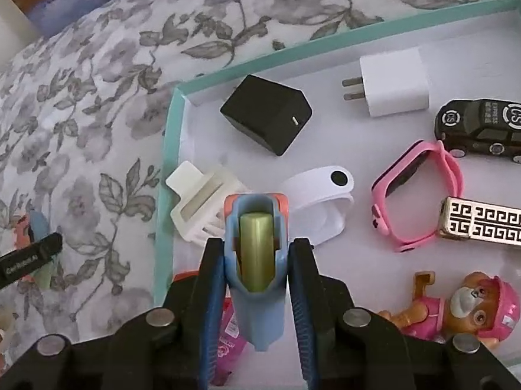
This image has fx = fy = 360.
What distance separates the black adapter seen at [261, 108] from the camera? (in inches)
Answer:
I'd say 9.8 inches.
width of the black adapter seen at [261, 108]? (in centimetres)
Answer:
Roughly 5.7 centimetres.
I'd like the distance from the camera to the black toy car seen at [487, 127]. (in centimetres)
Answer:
Approximately 17.9 centimetres.
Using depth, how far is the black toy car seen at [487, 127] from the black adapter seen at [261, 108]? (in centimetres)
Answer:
Roughly 14.8 centimetres.
